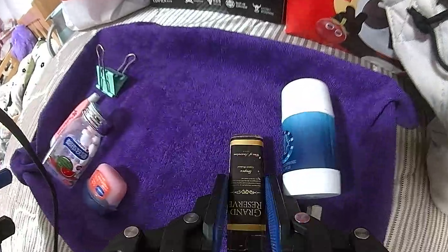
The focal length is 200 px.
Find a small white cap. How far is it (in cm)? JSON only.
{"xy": [303, 94], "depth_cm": 12.0}
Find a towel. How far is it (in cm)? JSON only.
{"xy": [198, 87], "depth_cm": 16.7}
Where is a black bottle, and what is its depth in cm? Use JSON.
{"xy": [246, 208], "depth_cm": 10.8}
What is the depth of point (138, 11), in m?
0.25
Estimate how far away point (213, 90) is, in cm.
16.4
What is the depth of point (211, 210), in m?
0.08
